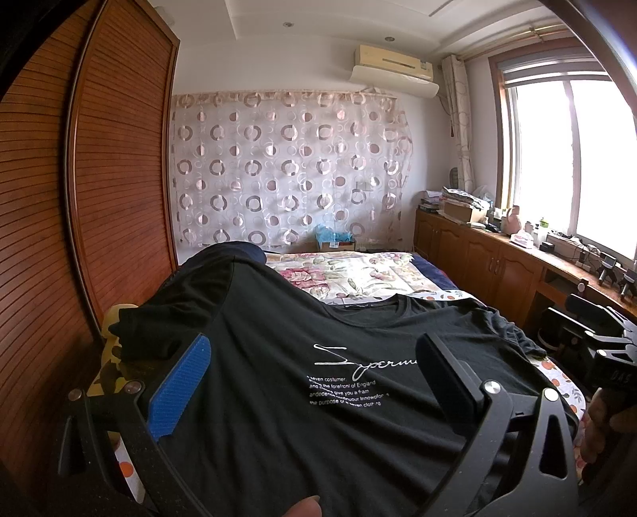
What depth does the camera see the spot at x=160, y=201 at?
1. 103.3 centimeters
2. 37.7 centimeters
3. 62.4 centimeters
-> 1. 103.3 centimeters
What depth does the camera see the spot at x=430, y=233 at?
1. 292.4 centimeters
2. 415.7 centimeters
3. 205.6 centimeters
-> 3. 205.6 centimeters
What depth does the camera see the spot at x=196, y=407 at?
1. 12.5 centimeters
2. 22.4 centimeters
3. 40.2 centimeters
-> 2. 22.4 centimeters
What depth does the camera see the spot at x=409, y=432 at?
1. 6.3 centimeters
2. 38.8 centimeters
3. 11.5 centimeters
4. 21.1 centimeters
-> 4. 21.1 centimeters
